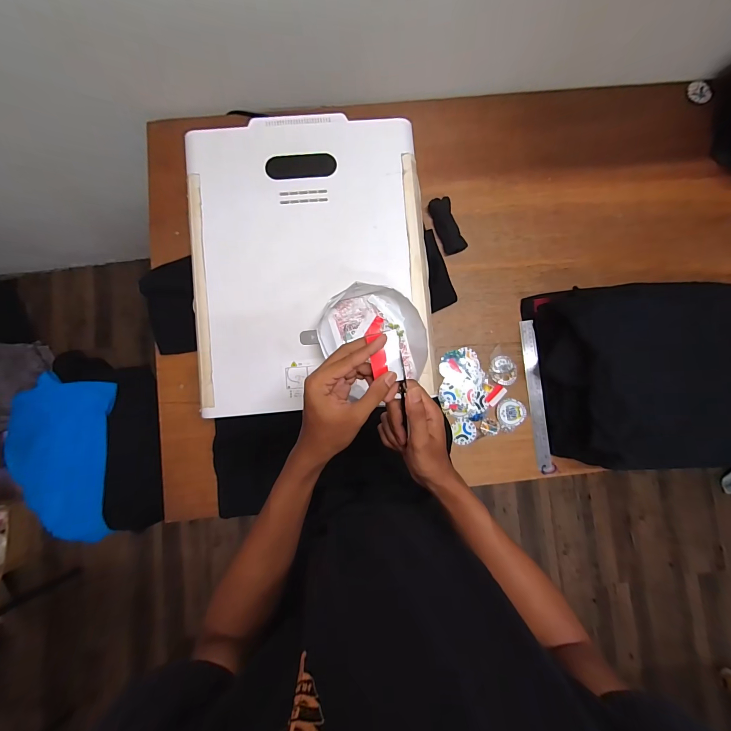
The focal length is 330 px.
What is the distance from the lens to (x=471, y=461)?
2.390ft

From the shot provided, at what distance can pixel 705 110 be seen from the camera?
0.814 m

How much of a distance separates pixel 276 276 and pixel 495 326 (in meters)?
0.484

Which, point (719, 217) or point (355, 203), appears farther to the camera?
point (719, 217)

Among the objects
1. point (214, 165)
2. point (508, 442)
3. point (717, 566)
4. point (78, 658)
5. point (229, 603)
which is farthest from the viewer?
point (717, 566)

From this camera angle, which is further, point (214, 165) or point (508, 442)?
point (508, 442)

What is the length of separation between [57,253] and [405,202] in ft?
5.581

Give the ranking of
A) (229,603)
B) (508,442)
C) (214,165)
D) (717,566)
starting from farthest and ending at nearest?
(717,566)
(508,442)
(214,165)
(229,603)

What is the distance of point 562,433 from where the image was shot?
682mm

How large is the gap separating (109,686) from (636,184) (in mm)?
2442

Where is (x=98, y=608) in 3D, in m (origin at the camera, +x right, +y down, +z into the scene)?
(-1.095, 0.997, 1.362)

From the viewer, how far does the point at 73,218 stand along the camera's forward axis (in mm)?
1429

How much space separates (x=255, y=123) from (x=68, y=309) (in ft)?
5.031

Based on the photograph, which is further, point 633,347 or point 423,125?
point 423,125

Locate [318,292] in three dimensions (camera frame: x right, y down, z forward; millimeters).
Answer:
(-81, -126, 571)

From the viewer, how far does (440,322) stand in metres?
0.746

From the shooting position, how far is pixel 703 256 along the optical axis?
0.763 meters

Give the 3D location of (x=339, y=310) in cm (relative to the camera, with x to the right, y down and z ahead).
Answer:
(-4.4, -9.3, 56.2)

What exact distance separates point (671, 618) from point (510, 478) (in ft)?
5.271

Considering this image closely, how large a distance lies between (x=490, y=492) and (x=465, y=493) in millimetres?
1239

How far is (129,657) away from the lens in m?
1.377

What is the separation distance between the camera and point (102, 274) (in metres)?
1.528

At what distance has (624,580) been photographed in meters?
1.508
